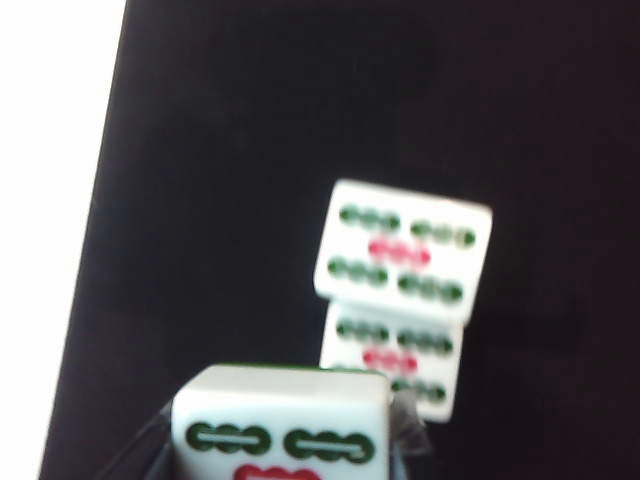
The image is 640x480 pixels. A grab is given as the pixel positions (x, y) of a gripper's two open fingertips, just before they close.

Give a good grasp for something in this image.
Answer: [[384, 329], [416, 169]]

